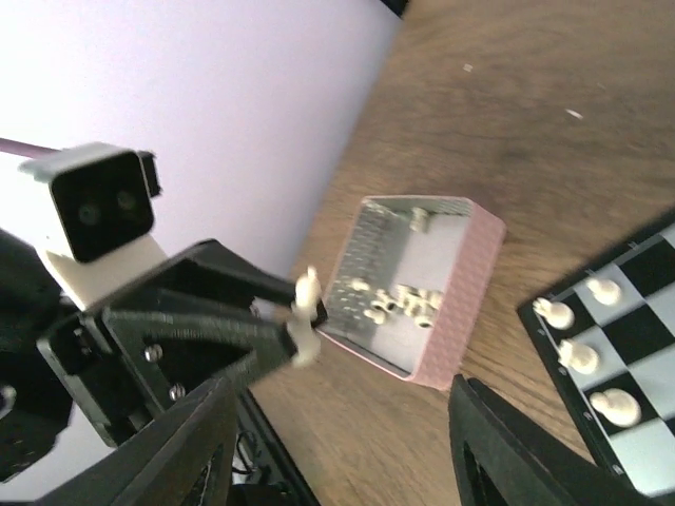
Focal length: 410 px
Guess how far the pink tray at (x=469, y=306) is from the lens. In m, please. Answer in JSON.
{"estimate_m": 0.367}
what is distance between point (x=613, y=284) and the pink tray at (x=469, y=306)
In m, please. Answer in JSON.
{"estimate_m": 0.118}
Is point (x=403, y=127) nearer than 1 m to the camera or not? Answer in JSON.
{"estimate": true}
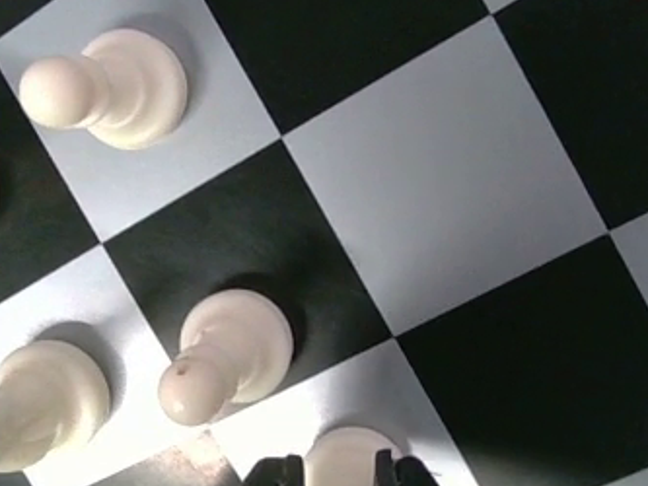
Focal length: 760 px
Guess how far the board at (x=563, y=150) is from the lens. In m, please. Answer in JSON.
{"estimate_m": 0.096}
what is distance between the board at (x=563, y=150) and the white pawn at (x=339, y=481)
In m, please. Answer in JSON.
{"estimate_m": 0.052}
Is the white pawn at (x=339, y=481) nearer than 0.07 m to the camera or not? Answer in JSON.
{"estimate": false}
